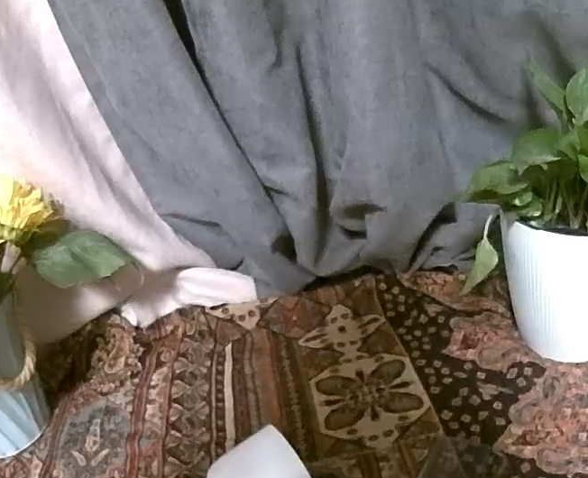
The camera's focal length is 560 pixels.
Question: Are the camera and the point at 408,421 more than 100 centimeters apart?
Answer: No.

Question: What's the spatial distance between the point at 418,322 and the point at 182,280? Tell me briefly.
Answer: Looks like 28.7 centimeters.

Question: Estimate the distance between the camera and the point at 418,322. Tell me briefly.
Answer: Approximately 59.9 centimeters.

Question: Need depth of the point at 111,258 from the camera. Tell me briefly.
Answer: The depth is 55.6 centimeters.

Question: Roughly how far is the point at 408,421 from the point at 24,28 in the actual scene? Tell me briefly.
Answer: Around 57.6 centimeters, point to point.

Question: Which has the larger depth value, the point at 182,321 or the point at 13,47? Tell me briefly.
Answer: Farther: the point at 182,321

